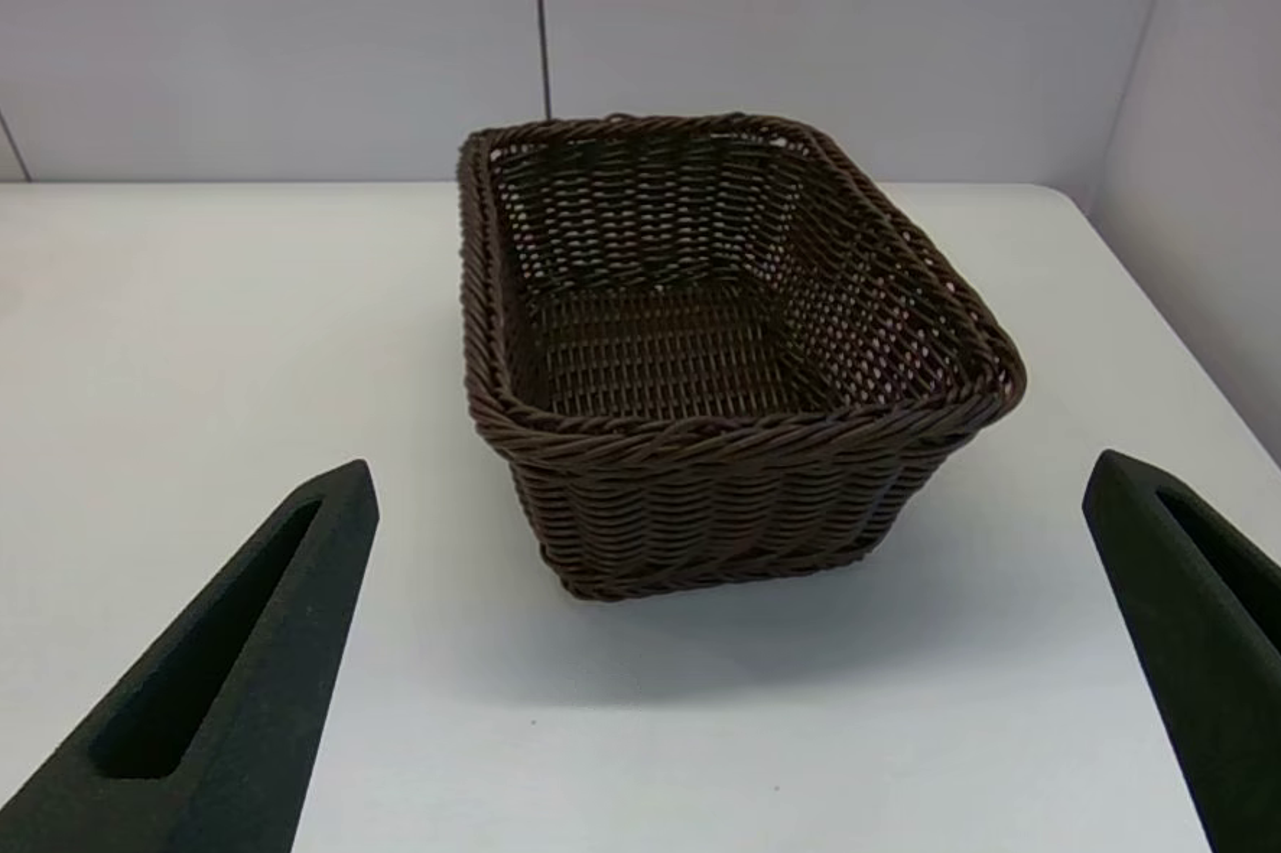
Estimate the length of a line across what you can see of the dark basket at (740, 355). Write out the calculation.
Real span ≈ 19.1 cm
Edge pixels: (466, 375), (985, 306)
Span in the image = √((985 - 466)² + (375 - 306)²) = 524 px
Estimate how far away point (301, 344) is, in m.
0.521
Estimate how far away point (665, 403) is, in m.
0.454
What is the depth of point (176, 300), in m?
0.567
